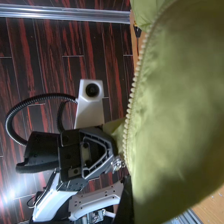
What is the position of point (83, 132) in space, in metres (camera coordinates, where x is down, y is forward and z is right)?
(0.027, 0.182, -0.038)

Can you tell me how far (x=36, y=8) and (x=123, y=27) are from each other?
44.1 cm

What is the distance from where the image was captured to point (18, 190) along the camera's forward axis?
0.773 meters

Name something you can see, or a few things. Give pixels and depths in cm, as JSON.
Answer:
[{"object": "metal zipper slider", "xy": [117, 164], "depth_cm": 16.9}]

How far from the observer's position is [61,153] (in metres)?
0.189

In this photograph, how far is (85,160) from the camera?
0.593ft

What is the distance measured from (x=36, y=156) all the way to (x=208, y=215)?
36.8 centimetres

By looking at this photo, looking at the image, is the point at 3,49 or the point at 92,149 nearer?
the point at 92,149

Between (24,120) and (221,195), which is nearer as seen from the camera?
(221,195)

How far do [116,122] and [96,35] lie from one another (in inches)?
28.25

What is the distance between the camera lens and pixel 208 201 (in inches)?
9.53

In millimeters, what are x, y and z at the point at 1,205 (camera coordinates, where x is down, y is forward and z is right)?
(457, 773, -567)

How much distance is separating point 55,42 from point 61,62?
0.323 ft

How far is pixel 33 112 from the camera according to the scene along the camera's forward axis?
2.440ft

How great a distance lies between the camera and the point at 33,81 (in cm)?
73.2

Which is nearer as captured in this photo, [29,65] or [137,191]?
[137,191]

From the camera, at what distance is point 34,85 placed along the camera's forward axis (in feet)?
2.408

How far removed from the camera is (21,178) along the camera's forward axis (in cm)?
76.9
